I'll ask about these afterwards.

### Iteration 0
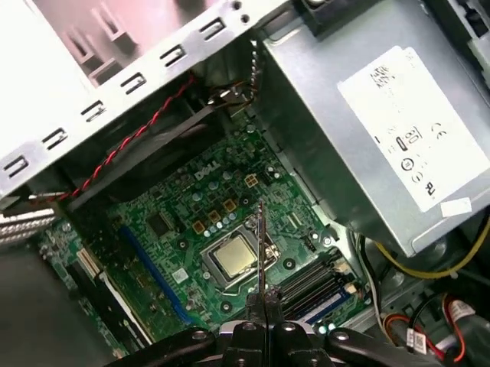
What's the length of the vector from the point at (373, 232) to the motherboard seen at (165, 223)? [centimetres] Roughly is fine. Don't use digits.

nineteen centimetres

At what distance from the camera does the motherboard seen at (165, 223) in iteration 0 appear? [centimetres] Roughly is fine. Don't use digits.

twenty-nine centimetres


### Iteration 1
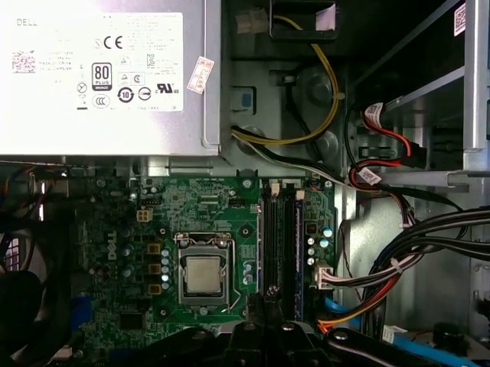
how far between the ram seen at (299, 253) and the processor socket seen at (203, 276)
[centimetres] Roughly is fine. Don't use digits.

nine centimetres


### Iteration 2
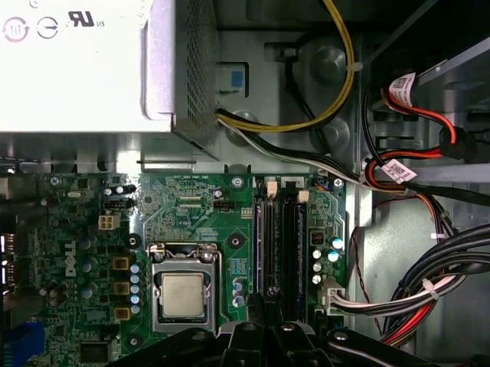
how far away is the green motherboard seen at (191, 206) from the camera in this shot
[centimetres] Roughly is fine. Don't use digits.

twenty-two centimetres

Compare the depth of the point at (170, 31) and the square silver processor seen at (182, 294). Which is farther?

the square silver processor seen at (182, 294)

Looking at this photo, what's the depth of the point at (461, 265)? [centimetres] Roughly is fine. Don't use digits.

sixteen centimetres

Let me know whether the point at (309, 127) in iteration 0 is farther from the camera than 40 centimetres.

no

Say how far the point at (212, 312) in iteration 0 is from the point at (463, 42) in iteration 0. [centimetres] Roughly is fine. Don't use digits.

twenty-eight centimetres


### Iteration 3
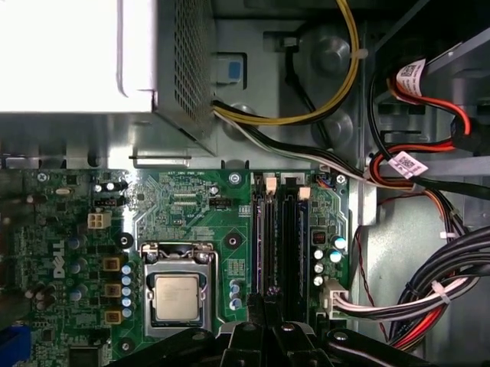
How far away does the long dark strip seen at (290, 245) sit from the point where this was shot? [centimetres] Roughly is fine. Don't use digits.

twenty centimetres

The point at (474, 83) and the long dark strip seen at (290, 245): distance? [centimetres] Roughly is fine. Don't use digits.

fourteen centimetres

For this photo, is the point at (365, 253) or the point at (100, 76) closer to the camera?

the point at (100, 76)

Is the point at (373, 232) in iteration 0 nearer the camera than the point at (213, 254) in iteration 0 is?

yes

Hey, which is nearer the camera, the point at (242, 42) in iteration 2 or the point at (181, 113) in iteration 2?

the point at (181, 113) in iteration 2

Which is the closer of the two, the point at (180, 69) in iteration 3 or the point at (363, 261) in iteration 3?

the point at (180, 69) in iteration 3

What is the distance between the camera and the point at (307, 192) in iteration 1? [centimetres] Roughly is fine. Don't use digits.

twenty-seven centimetres

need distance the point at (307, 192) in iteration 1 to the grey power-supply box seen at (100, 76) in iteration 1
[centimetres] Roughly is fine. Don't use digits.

nineteen centimetres

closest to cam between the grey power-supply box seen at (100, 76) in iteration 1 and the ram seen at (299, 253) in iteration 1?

the grey power-supply box

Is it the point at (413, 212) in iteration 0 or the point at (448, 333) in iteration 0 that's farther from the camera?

the point at (448, 333) in iteration 0

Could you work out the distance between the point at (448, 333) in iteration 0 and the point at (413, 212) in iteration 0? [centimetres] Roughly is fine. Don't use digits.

twenty-four centimetres

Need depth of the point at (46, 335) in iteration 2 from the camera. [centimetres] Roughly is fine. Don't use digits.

twenty-two centimetres

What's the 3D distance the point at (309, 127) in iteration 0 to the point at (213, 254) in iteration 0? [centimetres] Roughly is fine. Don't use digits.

seventeen centimetres

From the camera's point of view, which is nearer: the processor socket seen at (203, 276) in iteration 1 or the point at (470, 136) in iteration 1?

the point at (470, 136) in iteration 1

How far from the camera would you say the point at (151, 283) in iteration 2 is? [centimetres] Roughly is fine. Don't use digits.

twenty-two centimetres

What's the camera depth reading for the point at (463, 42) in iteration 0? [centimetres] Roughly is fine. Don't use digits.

fifteen centimetres

